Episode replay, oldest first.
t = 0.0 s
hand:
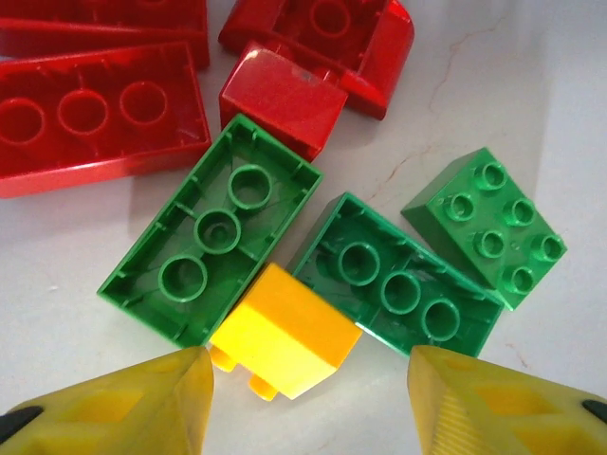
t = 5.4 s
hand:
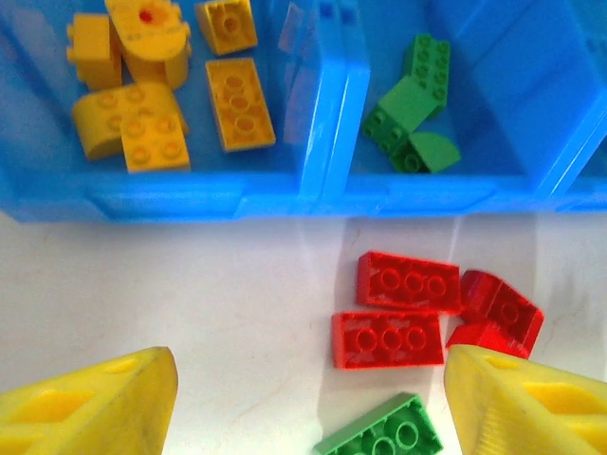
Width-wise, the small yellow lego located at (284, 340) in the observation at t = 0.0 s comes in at 3 cm.
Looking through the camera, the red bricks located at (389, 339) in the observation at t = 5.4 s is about 22 cm away.
